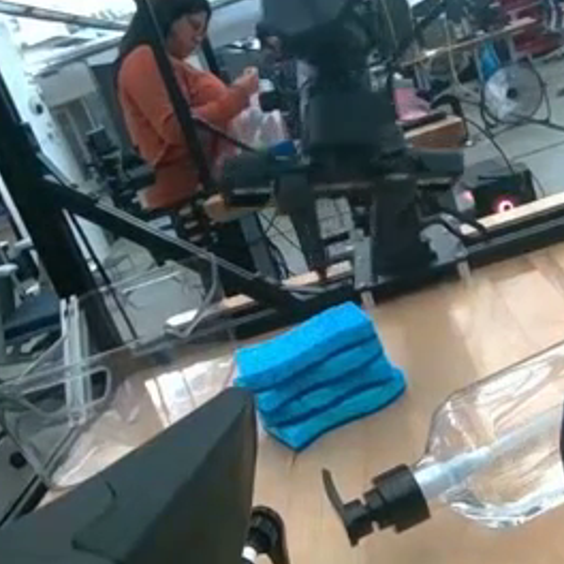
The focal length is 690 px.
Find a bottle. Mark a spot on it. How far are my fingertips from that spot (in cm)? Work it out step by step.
Where the fingertips would meet: at (408, 435), depth ≈ 10.9 cm
Bottle: at (488, 468), depth ≈ 35.5 cm
Ahead = object depth − fingertip depth = 35.5 − 10.9 = 24.6 cm
Right of the fingertips ≈ 6.5 cm
Down from the fingertips ≈ 6.0 cm
Distance = √(ahead² + right² + down²) = √(24.6² + 6.5² + 6.0²) = 26.1 cm
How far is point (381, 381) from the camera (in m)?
0.531
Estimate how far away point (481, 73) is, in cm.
439.0
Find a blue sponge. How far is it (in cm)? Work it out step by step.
Location: (336, 327)
Edge pixels: (237, 377), (367, 317)
Apparent span = √((367 − 237)² + (377 − 317)²) = 143 px
True span ≈ 10.6 cm
Depth = focal length × true span / apparent span = 690 × 10.6 / 143 = 51.1 cm
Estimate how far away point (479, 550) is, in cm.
35.7
